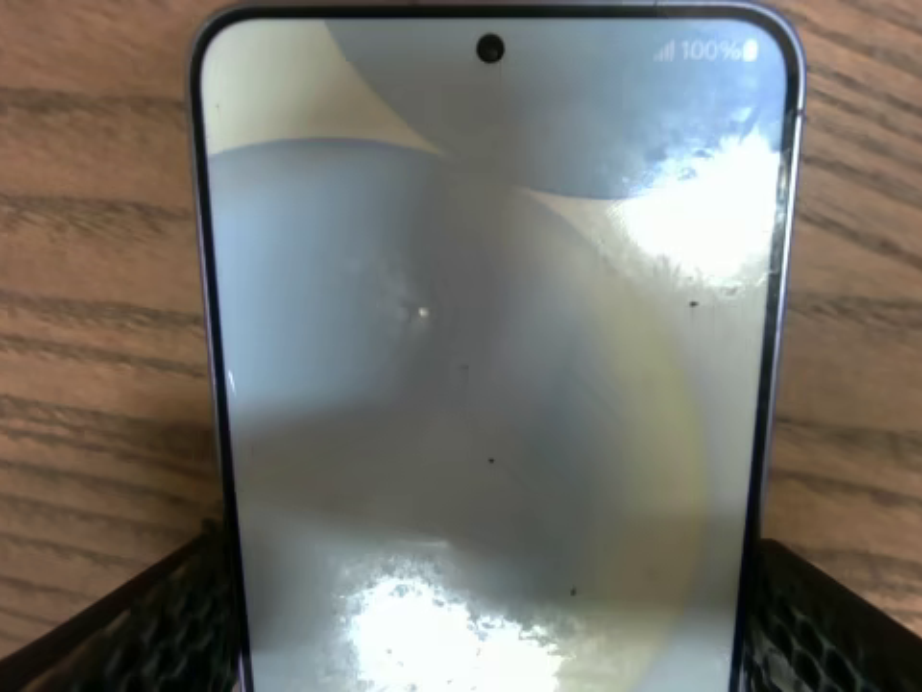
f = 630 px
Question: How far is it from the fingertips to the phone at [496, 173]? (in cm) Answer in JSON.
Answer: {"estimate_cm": 5.8}

